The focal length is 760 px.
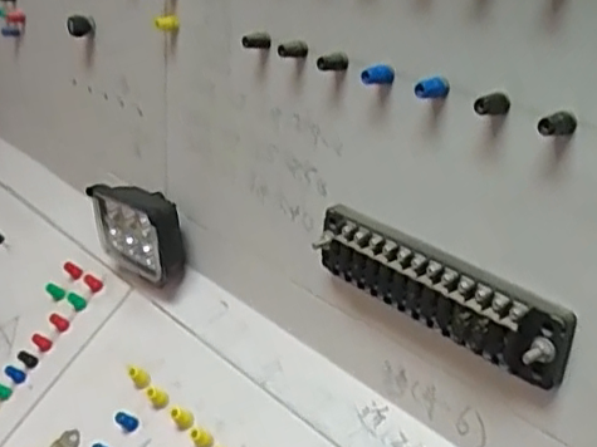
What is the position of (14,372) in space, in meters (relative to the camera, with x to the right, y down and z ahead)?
(-0.288, 0.151, 0.757)

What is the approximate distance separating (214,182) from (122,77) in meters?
0.137

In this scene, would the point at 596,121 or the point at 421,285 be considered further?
the point at 421,285

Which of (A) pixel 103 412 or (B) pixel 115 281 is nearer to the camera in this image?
(A) pixel 103 412

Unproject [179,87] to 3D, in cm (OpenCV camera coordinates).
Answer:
(-11.2, -12.8, 70.8)

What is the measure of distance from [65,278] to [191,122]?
23.4 centimetres

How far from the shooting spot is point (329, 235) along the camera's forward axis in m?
0.549

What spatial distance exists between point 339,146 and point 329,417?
0.207m

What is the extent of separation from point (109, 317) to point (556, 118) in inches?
19.65

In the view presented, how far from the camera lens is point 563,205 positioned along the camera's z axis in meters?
0.421

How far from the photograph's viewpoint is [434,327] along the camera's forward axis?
49.1 centimetres

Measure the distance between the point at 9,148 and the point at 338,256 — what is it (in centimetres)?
65.6

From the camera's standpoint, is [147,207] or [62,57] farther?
[62,57]

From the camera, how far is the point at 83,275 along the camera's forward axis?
78.0cm

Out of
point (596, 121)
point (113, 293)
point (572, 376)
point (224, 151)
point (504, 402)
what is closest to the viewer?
point (596, 121)

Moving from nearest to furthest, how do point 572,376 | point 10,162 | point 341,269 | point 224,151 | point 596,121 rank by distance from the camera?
1. point 596,121
2. point 572,376
3. point 341,269
4. point 224,151
5. point 10,162

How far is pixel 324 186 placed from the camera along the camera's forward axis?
0.565 meters

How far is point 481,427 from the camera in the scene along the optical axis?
507 millimetres

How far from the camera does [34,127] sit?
3.180 feet

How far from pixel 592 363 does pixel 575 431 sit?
0.051 metres

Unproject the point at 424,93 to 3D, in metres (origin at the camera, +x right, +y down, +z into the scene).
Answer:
(0.075, -0.078, 0.458)

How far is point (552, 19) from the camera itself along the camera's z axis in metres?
0.402

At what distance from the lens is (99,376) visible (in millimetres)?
720
